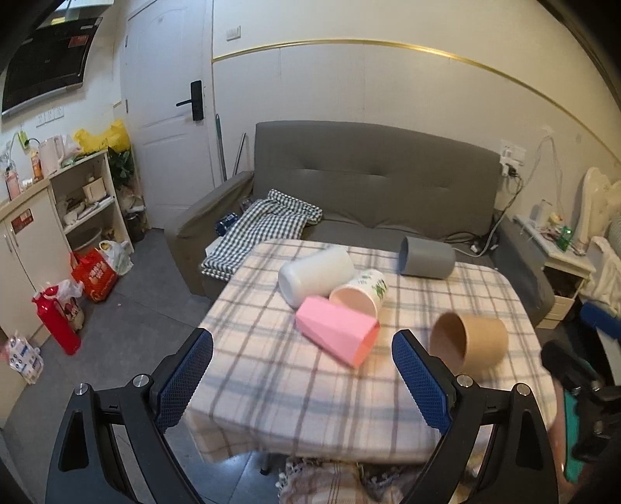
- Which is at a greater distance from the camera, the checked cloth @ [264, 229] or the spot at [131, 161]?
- the spot at [131, 161]
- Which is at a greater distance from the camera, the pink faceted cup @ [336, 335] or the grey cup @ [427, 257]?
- the grey cup
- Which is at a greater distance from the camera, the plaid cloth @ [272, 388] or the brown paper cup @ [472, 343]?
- the plaid cloth
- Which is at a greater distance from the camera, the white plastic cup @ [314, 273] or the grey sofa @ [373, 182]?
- the grey sofa
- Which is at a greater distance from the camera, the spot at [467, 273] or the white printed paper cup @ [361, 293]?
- the spot at [467, 273]
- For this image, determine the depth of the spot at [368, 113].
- approximately 35.4 in
